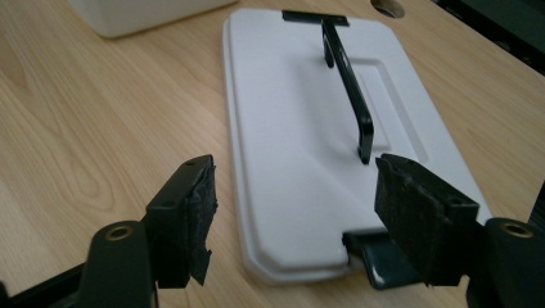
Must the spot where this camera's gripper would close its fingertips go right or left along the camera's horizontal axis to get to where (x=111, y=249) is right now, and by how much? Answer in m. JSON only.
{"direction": "left", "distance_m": 0.044}

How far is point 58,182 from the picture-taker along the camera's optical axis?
0.174 metres

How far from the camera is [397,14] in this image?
0.378m

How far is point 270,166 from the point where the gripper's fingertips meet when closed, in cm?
6.8

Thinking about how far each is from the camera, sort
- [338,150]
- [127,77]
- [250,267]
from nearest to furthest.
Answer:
1. [250,267]
2. [338,150]
3. [127,77]

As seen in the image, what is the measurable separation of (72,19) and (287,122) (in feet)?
0.698

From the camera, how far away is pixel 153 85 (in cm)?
22.6

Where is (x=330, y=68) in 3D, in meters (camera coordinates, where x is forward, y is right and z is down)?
(0.240, 0.051, -0.073)

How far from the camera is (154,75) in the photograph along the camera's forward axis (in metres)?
0.231

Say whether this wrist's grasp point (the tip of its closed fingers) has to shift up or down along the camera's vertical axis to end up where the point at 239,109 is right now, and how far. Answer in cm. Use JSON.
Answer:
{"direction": "up", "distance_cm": 3.8}

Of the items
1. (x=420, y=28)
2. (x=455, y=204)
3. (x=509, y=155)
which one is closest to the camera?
(x=455, y=204)

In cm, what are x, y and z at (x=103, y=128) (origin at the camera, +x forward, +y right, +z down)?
(19.8, -12.0, -1.8)

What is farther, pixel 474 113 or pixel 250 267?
pixel 474 113

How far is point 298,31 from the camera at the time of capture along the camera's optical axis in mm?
256

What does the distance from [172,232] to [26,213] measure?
0.152 meters

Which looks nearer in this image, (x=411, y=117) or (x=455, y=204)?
(x=455, y=204)

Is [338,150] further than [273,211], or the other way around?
[338,150]

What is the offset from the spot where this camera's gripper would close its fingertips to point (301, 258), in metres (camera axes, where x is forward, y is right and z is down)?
(0.042, 0.007, 0.052)

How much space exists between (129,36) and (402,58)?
10.03 inches

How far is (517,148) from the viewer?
0.281 m

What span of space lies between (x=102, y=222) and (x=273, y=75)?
0.156 m

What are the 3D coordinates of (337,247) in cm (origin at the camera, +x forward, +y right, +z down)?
(16.2, 3.8, 5.4)

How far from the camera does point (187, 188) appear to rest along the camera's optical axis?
3.01 inches

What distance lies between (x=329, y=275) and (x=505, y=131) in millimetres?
263

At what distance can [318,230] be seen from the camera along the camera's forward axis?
16.5 centimetres

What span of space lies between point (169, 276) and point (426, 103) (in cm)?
25.0

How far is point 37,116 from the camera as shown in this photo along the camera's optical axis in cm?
19.2
